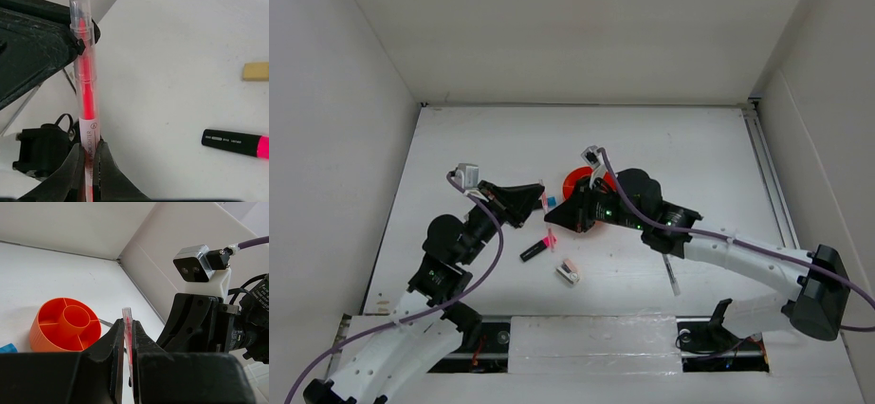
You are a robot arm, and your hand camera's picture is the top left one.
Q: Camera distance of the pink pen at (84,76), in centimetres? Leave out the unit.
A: 12.0
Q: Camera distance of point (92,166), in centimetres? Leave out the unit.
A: 10.3
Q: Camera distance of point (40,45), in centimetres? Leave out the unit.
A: 10.8
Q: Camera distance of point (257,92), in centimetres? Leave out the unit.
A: 37.5
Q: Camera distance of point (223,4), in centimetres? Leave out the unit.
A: 45.3
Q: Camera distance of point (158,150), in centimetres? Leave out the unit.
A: 43.2
